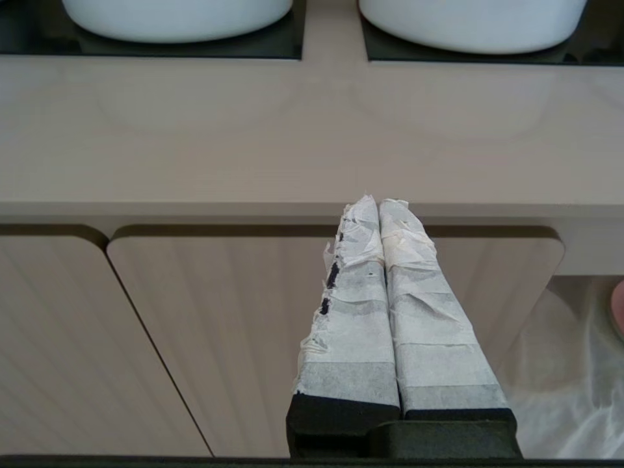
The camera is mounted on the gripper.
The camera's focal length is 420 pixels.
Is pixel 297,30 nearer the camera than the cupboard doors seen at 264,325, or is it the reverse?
Pretty sure it's the cupboard doors seen at 264,325.
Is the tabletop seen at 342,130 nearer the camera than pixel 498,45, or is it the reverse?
Pretty sure it's the tabletop seen at 342,130.
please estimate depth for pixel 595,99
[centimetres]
48.0 centimetres.
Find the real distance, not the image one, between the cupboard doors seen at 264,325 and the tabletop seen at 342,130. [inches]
The distance is about 8.5 inches.
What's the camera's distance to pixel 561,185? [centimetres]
36.0 centimetres or so.
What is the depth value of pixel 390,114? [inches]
The depth is 17.6 inches.
